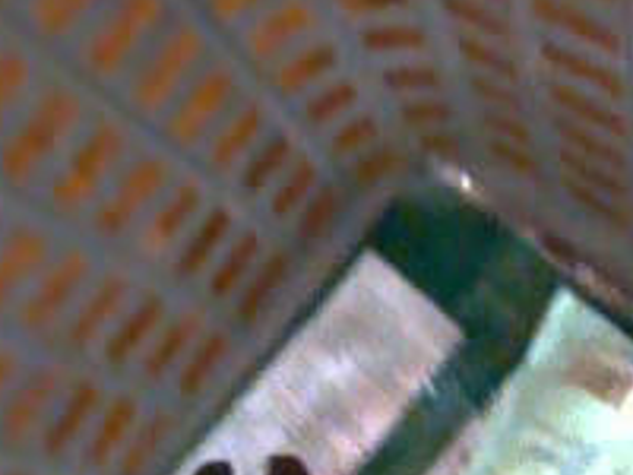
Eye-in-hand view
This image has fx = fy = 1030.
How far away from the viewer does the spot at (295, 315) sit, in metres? The camera sees the spot at (295, 315) at a depth of 0.387 metres.
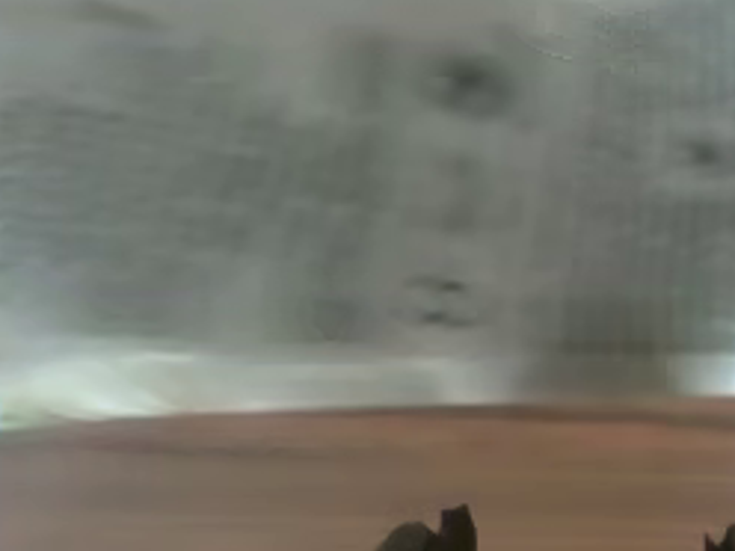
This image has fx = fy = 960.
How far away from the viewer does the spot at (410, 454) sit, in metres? The camera sees the spot at (410, 454) at a depth of 0.161 metres.
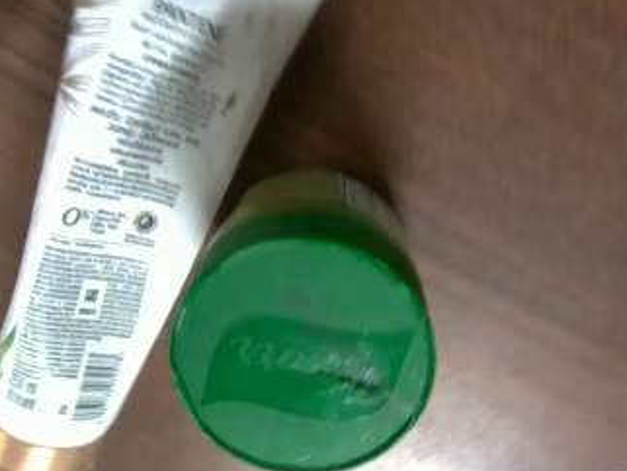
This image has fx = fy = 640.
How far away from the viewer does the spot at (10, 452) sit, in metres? The camera sees the spot at (10, 452) at a depth of 0.208 metres.
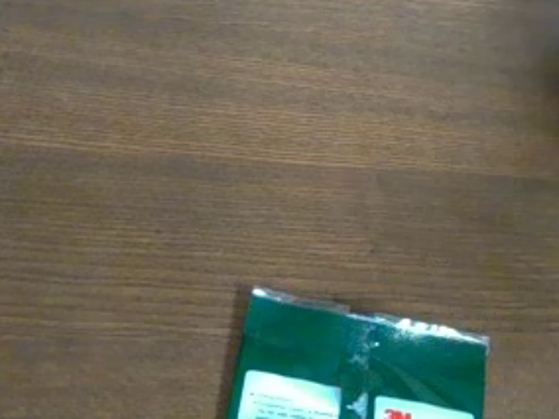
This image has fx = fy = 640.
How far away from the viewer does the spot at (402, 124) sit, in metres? The camera sees the spot at (402, 124) at a depth of 0.401 metres.
